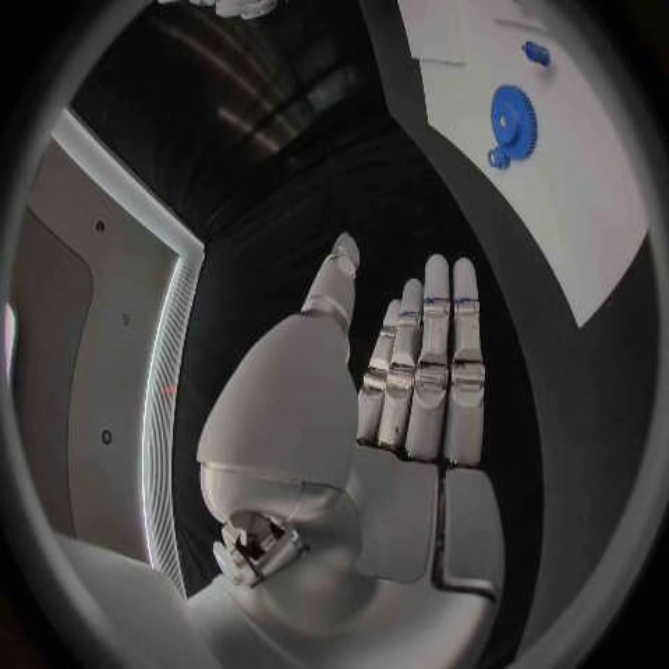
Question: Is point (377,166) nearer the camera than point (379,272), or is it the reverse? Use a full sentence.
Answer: Measured from the camera, the closer of point (377,166) and point (379,272) is point (379,272).

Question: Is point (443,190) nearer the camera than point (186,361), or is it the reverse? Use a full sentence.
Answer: Measured from the camera, the closer of point (443,190) and point (186,361) is point (443,190).

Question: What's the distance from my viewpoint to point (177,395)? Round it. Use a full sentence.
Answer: Seen from the camera, point (177,395) lies at a depth of 113 centimetres.

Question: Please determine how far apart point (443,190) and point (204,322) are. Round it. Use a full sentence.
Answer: The segment joining point (443,190) and point (204,322) has a length of 162 centimetres.

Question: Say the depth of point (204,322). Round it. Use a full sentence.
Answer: The camera is separated from point (204,322) by 118 centimetres.

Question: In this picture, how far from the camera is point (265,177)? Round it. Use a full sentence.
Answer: Point (265,177) sits 123 centimetres from the camera.

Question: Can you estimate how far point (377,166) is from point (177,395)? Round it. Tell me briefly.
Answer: Straight-line distance, point (177,395) to point (377,166): 187 centimetres.

